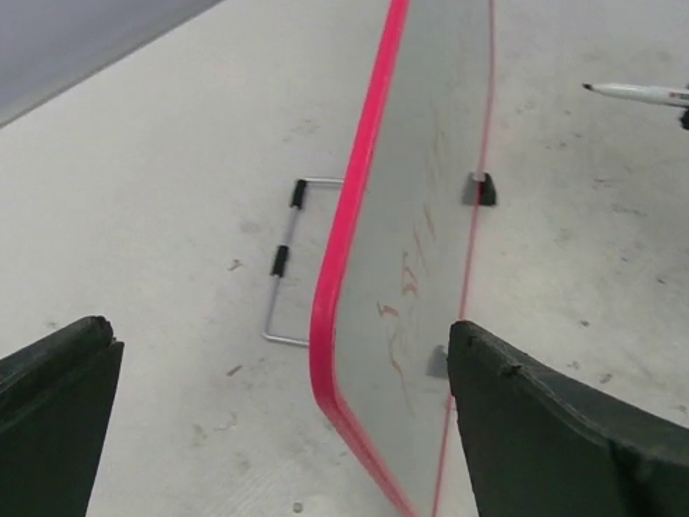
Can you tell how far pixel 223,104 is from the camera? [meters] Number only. 0.591
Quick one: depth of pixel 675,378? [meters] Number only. 0.460
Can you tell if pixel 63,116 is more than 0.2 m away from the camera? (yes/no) Yes.
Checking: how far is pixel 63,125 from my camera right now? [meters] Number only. 0.575
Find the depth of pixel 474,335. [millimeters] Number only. 131
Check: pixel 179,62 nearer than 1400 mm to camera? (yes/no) Yes.
